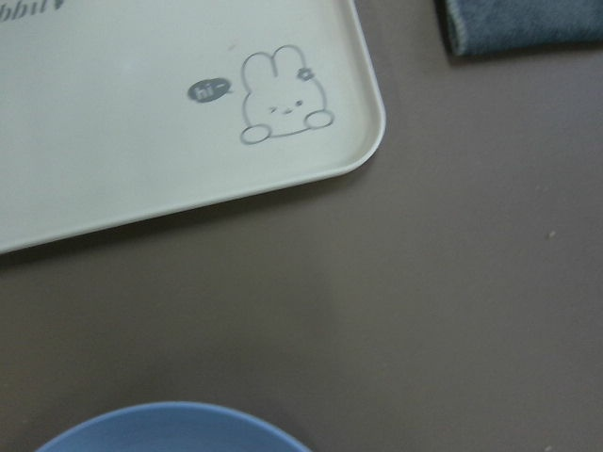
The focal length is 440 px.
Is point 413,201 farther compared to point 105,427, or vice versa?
point 413,201

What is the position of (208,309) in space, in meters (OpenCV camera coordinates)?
(-0.055, 0.050, 0.255)

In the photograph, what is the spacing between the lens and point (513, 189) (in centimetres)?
26.7

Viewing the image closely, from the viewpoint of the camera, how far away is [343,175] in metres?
0.272

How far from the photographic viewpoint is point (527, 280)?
25.5 cm

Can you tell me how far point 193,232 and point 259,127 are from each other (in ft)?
0.258

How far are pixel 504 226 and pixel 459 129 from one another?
0.067 m

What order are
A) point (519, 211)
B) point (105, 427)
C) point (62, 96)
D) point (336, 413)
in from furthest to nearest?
point (62, 96), point (519, 211), point (336, 413), point (105, 427)

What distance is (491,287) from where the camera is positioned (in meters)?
0.254

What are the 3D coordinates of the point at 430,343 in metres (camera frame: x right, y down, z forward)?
(0.072, 0.068, 0.248)

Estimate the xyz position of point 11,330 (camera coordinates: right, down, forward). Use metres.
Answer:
(-0.171, 0.063, 0.255)

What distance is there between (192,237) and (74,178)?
86mm

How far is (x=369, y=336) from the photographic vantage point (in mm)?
250

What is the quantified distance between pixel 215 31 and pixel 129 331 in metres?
0.203

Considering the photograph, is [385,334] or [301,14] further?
[301,14]

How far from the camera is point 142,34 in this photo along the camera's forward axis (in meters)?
0.297

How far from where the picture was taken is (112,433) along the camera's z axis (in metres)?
0.221

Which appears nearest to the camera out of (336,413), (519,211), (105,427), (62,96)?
(105,427)

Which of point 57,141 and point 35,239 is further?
point 57,141

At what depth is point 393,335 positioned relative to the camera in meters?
0.249

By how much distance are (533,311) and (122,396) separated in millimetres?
240

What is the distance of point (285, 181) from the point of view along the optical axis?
262 millimetres

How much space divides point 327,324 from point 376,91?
146 mm
